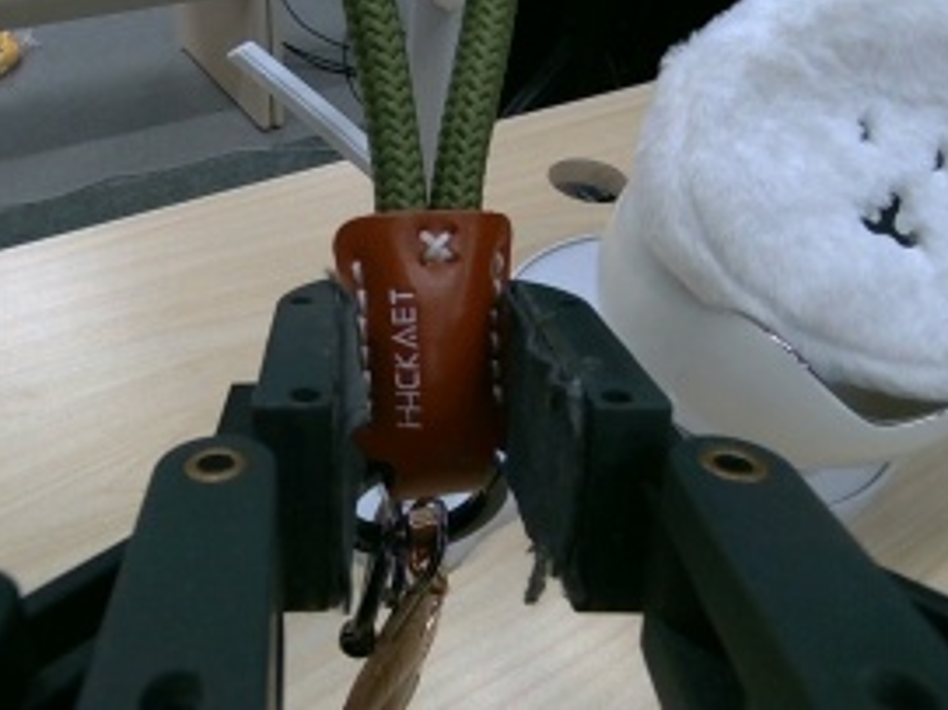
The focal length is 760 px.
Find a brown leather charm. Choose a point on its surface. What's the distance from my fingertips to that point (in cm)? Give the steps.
Where the fingertips would meet: pixel (432, 341), depth ≈ 11.4 cm
Brown leather charm: pixel (421, 260), depth ≈ 9.8 cm
Ahead = object depth − fingertip depth = 9.8 − 11.4 = -1.6 cm
Right of the fingertips ≈ -0.3 cm
Down from the fingertips ≈ -1.1 cm
Straight-line distance = √(ahead² + right² + down²) = √((-1.6)² + (-0.3)² + (-1.1)²) = 2.0 cm
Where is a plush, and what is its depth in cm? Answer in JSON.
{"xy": [869, 176], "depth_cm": 22.7}
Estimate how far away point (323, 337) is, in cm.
8.7
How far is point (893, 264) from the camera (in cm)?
22.2
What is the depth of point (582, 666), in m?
0.237
